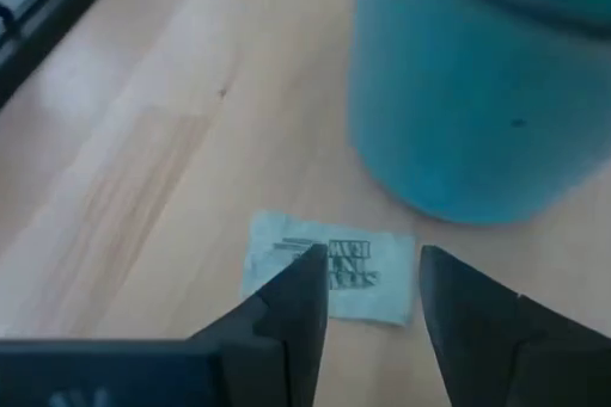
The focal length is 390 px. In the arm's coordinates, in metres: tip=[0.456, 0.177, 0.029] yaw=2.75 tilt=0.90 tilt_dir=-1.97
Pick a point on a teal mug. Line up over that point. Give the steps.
Teal mug: pixel (509, 84)
Spot straight below the gripper: (368, 300)
Error right in the picture ≈ 0.023 m
Error up in the picture ≈ 0.020 m
Picture right, in the arm's axes = (cos(yaw), sin(yaw)) = (cos(2.75), sin(2.75)) = (-0.924, 0.382)
Picture up, in the arm's axes = (-sin(yaw), cos(yaw)) = (-0.382, -0.924)
Move = error right * picture right + error up * picture up = 0.023 * (-0.924, 0.382) + 0.020 * (-0.382, -0.924) = (-0.029, -0.010) m
Target = tip + move = (0.456, 0.177) + (-0.029, -0.010) = (0.427, 0.167) m
Length of the move = sqrt((-0.029)^2 + (-0.010)^2) = 0.031 m
Lined up before the move (within 0.02 m)? 0.031 >= 0.02, so no
